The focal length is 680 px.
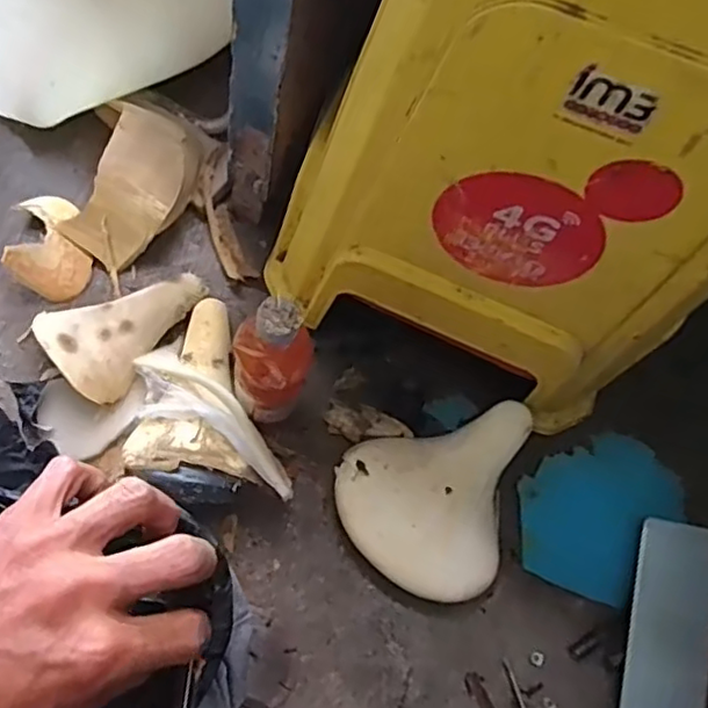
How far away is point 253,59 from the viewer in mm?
574

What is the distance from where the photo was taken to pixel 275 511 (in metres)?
0.692

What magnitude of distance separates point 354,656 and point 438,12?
0.552 m

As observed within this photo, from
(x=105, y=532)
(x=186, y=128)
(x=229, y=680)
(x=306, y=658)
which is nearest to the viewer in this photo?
(x=105, y=532)

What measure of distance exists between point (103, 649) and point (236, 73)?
1.667 ft

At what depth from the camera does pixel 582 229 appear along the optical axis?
19.88 inches

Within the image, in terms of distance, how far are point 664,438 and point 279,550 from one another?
47.0 centimetres

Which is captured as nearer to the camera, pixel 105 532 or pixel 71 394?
pixel 105 532

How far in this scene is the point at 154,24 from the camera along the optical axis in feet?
2.369

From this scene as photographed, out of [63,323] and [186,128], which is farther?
[186,128]

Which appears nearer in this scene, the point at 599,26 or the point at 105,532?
the point at 105,532

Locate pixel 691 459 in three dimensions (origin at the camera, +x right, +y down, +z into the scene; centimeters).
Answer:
(36.0, 12.0, 83.4)

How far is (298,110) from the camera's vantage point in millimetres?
632

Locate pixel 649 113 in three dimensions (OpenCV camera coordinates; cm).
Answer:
(15.4, -13.0, 41.7)

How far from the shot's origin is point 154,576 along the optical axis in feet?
0.840

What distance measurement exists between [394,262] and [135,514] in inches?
15.11

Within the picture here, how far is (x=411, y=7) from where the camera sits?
41.7 centimetres

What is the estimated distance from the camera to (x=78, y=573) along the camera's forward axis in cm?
24.2

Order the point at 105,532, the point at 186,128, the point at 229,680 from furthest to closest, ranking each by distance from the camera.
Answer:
the point at 186,128, the point at 229,680, the point at 105,532

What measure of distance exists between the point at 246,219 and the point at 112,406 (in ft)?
0.880

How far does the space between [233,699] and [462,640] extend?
35.2 cm

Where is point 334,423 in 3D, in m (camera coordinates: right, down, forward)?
(-0.027, 0.074, 0.720)

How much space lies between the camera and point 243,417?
632 mm
